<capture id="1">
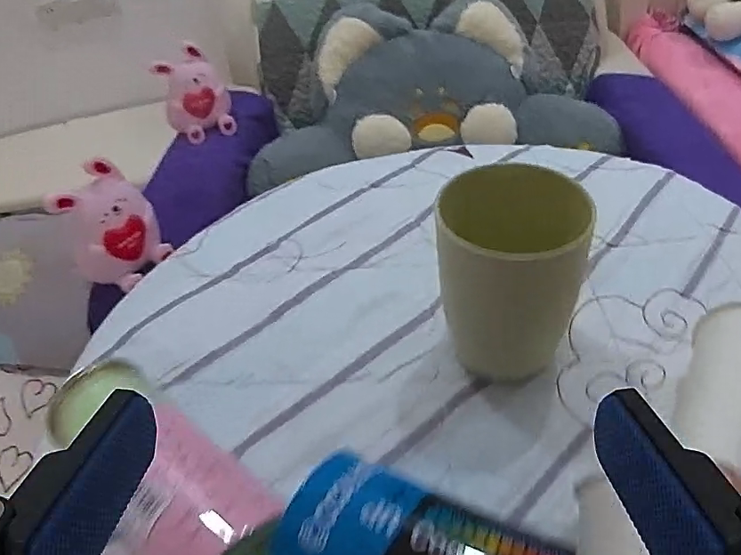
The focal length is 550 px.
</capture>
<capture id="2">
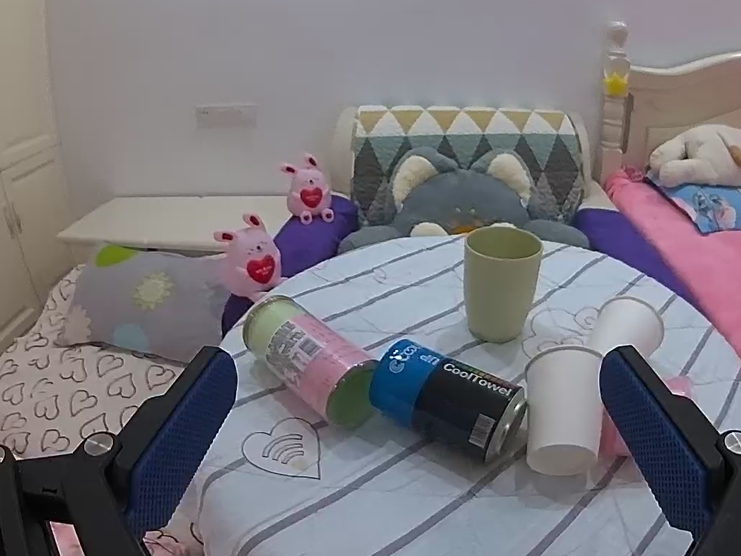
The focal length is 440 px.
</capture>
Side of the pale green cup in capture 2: right.
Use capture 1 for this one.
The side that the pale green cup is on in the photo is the right.
